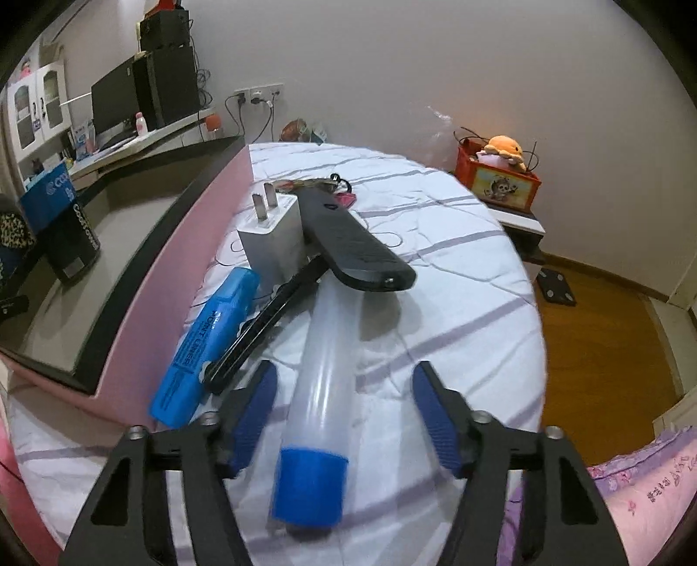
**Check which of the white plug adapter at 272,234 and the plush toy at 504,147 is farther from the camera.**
the plush toy

